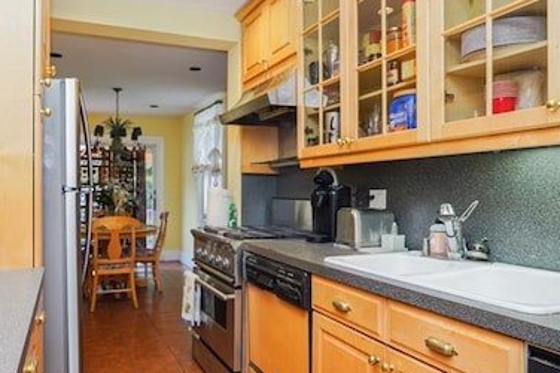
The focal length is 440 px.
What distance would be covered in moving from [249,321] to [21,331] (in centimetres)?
165

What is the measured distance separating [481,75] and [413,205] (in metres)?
0.79

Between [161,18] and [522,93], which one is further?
[161,18]

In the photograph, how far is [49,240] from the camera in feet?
6.05

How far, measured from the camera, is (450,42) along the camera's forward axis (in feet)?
5.81

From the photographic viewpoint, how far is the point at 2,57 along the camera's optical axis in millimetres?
1591

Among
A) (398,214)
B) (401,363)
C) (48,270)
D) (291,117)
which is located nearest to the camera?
(401,363)

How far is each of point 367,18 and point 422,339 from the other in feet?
4.89

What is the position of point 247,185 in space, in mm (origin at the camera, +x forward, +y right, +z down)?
(3461, -272, -6)

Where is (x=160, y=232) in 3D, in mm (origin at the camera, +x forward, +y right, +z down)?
(4865, -1389, 521)

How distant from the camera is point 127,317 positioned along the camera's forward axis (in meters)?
3.97

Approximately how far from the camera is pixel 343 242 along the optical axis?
2.33 meters

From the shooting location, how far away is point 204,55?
13.9 ft

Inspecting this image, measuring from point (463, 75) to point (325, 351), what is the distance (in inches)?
46.2

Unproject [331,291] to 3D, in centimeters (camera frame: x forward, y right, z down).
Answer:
(176, 19, 41)

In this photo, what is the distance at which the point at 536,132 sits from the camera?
148 cm

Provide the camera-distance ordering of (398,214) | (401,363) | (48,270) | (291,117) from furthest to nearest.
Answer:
(291,117) > (398,214) > (48,270) > (401,363)

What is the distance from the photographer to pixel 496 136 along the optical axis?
1581mm

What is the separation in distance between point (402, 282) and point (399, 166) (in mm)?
1034

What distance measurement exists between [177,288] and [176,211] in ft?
8.38

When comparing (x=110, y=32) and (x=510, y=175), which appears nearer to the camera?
(x=510, y=175)

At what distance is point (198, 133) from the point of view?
667cm

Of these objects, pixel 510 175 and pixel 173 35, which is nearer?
pixel 510 175
